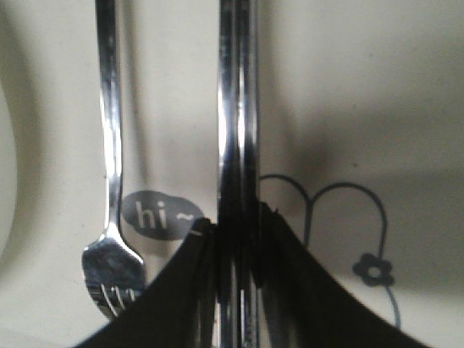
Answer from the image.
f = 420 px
Splitting the photo down the middle, which half would be safe to throw away if the fork at (113, 267) is needed, left or right?
[A] right
[B] left
Answer: [A] right
If a perception system reported the fork at (113, 267)'s side relative to the gripper in the camera view with left and right swapped by a bug, which side would it report, right or left?
[A] right
[B] left
Answer: [A] right
